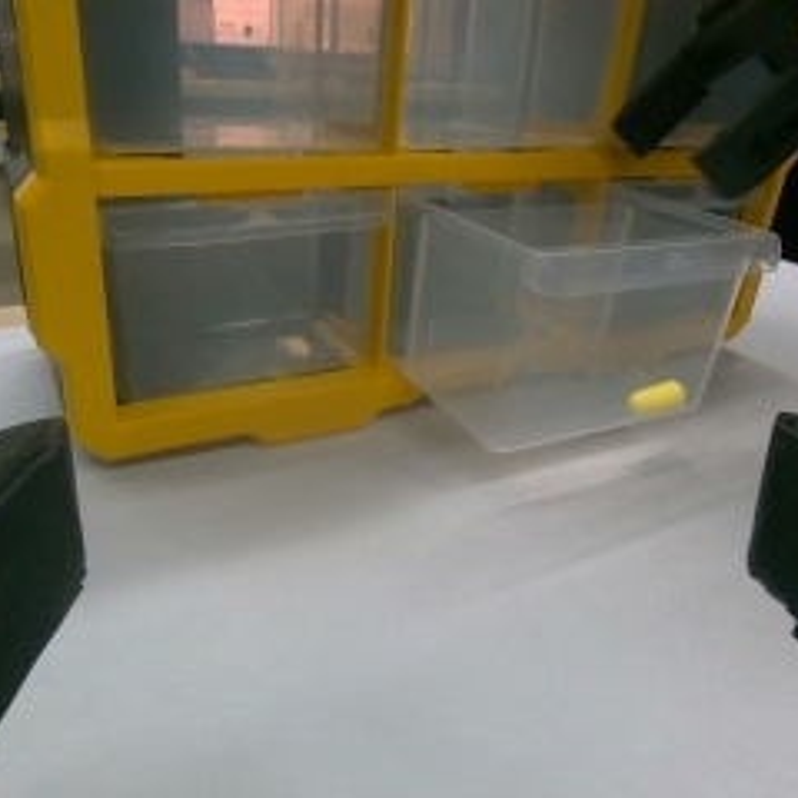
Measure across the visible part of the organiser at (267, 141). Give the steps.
Actual span ~ 27.4 cm
Edge pixels: (18, 229), (766, 229)
Span in the image = 766 - 18 = 748 px
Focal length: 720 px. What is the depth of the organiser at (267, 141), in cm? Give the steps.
Distance from the camera = focal length * actual span / span in the image = 720 * 27.4 / 748 = 26.4 cm
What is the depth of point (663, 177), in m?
0.363
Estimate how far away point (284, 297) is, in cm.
30.3
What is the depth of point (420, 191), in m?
0.303
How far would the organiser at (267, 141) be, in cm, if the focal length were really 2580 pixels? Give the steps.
Distance from the camera = focal length * actual span / span in the image = 2580 * 27.4 / 748 = 94.5 cm
